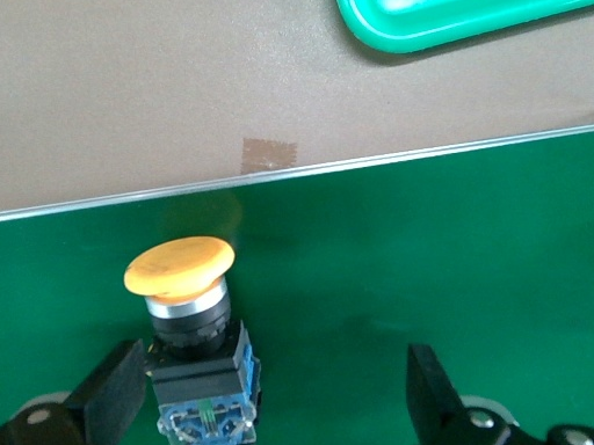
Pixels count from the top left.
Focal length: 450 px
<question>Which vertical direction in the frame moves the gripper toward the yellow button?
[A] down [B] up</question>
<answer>B</answer>
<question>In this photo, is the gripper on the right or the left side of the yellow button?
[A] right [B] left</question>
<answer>A</answer>
